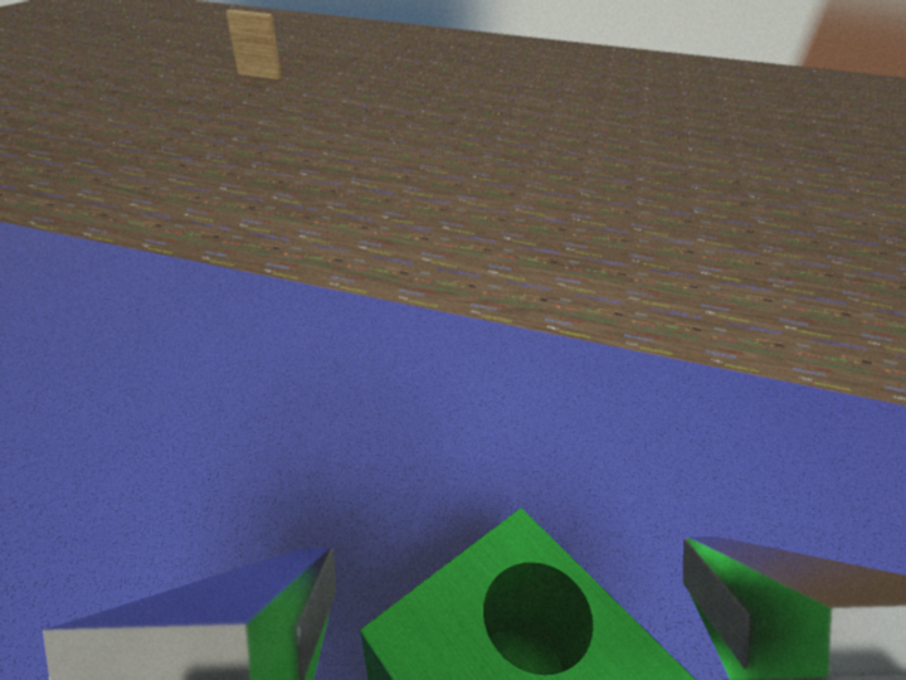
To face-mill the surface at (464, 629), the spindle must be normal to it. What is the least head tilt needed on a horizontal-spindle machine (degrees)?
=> 90
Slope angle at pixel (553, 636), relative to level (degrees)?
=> 90
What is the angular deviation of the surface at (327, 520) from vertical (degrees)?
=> 90
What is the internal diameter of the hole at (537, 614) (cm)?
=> 3.4
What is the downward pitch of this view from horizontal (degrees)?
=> 41
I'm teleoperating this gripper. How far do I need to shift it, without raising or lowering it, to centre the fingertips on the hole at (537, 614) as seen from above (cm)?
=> 1.7
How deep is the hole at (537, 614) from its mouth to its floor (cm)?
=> 5.1
